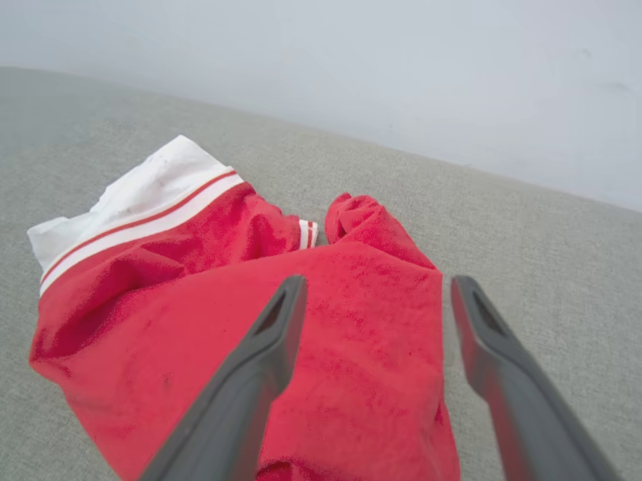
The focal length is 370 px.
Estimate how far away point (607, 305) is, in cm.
27.2
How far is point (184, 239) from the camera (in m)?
0.249
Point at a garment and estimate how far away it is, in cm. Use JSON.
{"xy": [168, 264], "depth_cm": 21.6}
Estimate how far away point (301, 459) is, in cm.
12.8
